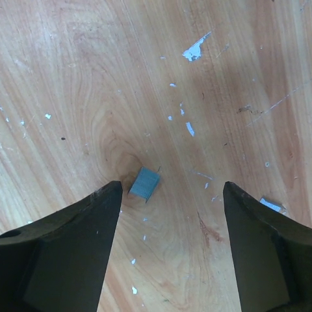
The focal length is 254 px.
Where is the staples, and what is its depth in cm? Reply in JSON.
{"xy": [144, 183], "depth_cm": 15.5}
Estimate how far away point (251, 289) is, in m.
0.091
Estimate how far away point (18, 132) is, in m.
0.139
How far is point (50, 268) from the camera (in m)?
0.070
